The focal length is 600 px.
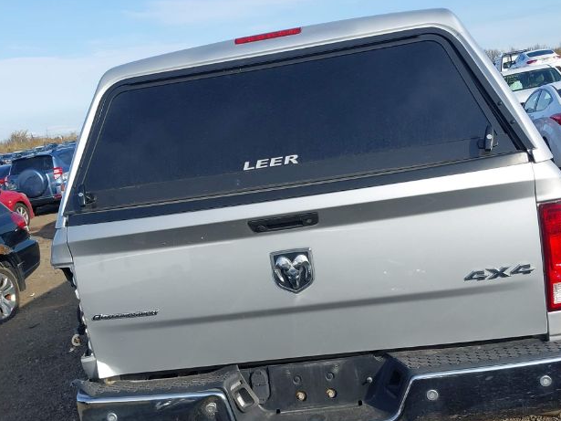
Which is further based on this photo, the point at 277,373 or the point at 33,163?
the point at 33,163

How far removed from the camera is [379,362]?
2.64 m

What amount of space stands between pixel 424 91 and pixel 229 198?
1026mm

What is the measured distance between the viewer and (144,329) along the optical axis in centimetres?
274

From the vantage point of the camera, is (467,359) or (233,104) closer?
(467,359)

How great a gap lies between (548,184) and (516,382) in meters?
0.81

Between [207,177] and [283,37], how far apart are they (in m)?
0.84

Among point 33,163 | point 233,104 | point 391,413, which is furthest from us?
point 33,163

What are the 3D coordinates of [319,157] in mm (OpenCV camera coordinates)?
(176, -238, 2693)

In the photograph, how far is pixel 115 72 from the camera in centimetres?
315

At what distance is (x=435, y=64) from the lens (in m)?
2.82

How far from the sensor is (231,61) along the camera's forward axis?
302 cm

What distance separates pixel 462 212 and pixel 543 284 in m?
0.46

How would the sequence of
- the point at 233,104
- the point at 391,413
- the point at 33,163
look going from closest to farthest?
1. the point at 391,413
2. the point at 233,104
3. the point at 33,163

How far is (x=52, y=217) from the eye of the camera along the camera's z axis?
55.4 ft

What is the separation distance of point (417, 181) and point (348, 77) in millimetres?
712

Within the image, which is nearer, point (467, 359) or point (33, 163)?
point (467, 359)

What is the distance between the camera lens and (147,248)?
263 cm

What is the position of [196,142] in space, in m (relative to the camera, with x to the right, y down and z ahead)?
(-0.40, -0.33, 2.90)

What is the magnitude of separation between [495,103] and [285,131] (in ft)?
3.13

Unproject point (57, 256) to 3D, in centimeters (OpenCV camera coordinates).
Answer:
(-101, 21, 272)

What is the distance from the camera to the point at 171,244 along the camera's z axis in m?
2.62

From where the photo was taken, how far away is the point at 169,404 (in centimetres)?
257
